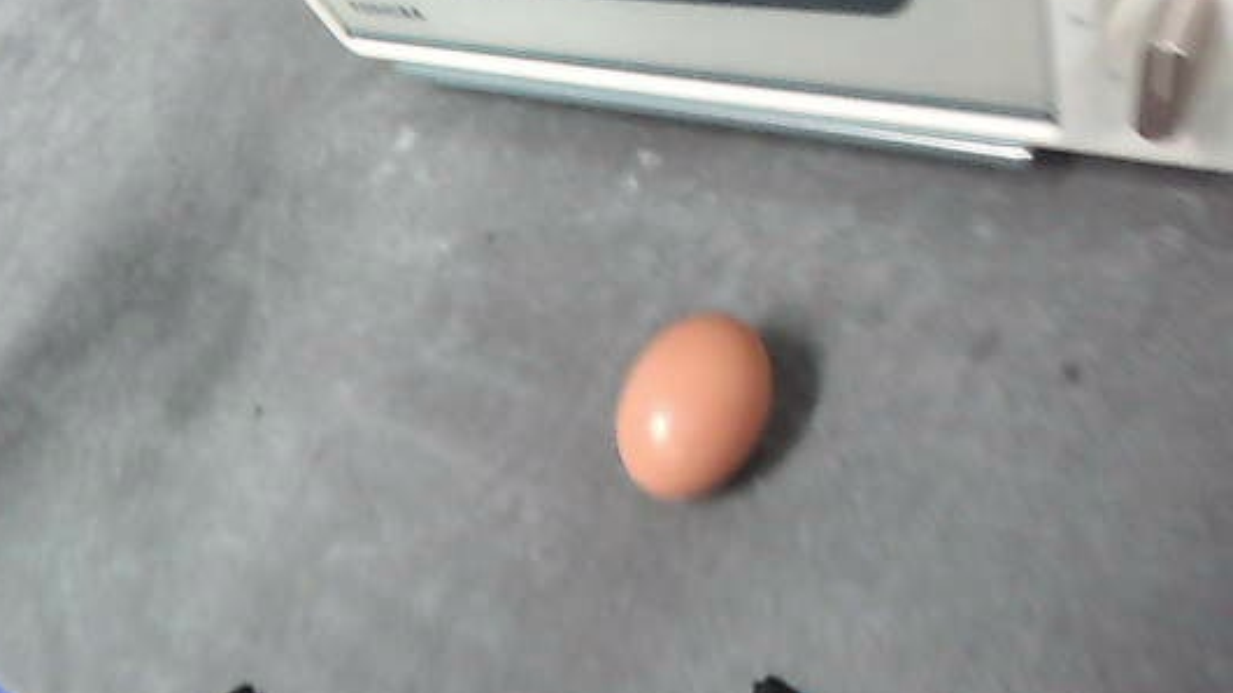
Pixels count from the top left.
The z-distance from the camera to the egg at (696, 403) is 31cm.
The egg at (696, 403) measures 4cm across.
